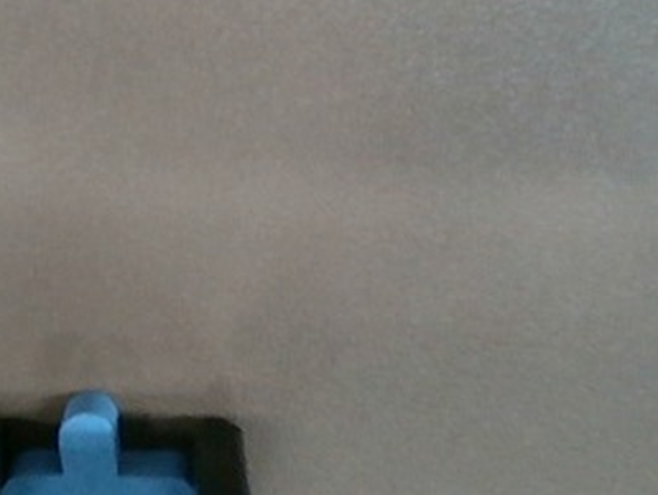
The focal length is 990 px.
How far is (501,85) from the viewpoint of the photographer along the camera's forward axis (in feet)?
0.49

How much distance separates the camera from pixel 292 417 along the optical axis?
160mm

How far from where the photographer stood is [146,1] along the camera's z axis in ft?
0.45

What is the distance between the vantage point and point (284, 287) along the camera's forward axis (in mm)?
153

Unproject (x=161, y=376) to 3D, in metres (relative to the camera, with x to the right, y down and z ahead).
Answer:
(-0.026, 0.020, 0.154)

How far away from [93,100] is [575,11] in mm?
71

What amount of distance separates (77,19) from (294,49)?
0.103 feet

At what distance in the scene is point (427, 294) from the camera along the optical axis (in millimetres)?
157

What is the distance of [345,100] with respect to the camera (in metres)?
0.15

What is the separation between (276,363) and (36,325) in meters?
0.04

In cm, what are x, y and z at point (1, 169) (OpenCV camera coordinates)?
(-4.8, -1.1, 14.0)

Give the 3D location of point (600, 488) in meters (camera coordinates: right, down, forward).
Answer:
(0.043, 0.038, 0.173)

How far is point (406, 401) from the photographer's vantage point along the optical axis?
16.2cm

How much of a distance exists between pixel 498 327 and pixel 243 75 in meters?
0.06

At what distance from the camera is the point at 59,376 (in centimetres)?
15.1

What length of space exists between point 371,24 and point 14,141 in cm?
5.5

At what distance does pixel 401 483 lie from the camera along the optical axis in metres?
0.17
